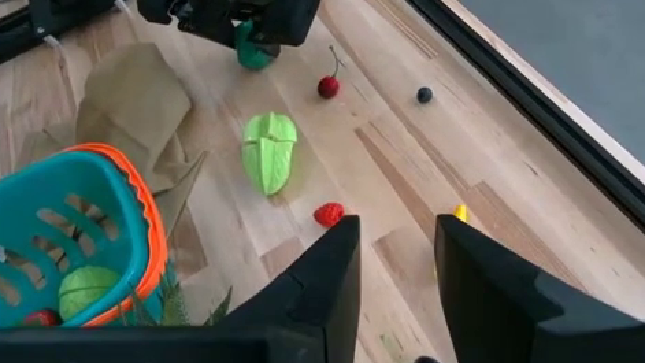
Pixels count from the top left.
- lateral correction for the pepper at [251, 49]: Left.
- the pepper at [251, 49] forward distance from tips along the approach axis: 15.6 in.
